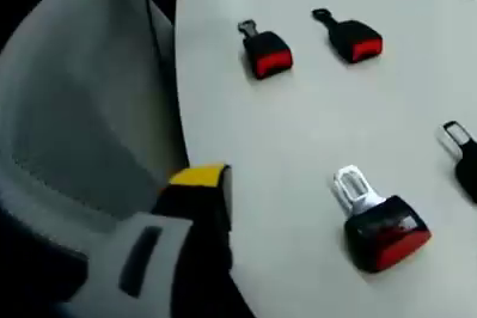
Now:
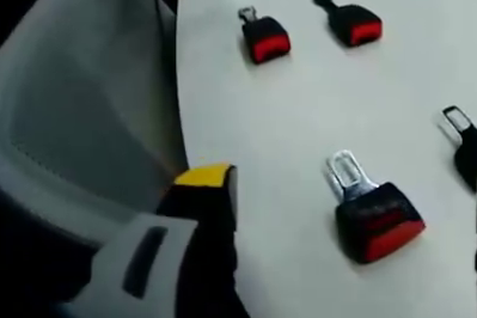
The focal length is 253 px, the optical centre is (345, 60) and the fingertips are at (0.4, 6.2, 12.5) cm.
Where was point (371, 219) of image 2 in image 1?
[379, 231]
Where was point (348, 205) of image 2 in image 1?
[357, 218]
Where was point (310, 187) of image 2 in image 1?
[317, 202]
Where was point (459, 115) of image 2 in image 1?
[459, 130]
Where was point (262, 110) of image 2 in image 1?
[266, 126]
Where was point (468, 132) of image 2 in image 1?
[467, 145]
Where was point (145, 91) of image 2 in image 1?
[145, 103]
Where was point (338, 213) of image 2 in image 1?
[347, 226]
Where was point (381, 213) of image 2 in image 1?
[390, 225]
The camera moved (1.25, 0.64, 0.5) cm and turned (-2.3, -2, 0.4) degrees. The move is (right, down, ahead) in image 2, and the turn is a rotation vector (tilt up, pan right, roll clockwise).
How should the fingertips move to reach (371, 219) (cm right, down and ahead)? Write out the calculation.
In image 1: (379, 231)
Lens distortion: too large to triangulate
Depth ≈ 13.4 cm
Right of the camera ≈ 1.6 cm
Down from the camera ≈ 9.9 cm
Offset = (right, down, depth) - fingertips = (1.6, 9.9, 13.4) - (0.4, 6.2, 12.5) = (1.2, 3.7, 0.9) cm
Between the fingers? no
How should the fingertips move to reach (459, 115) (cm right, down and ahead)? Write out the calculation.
In image 1: (459, 130)
Lens distortion: too large to triangulate
Depth ≈ 22.5 cm
Right of the camera ≈ 11.2 cm
Down from the camera ≈ 5.4 cm
Offset = (right, down, depth) - fingertips = (11.2, 5.4, 22.5) - (0.4, 6.2, 12.5) = (10.8, -0.8, 10.0) cm
Between the fingers? no
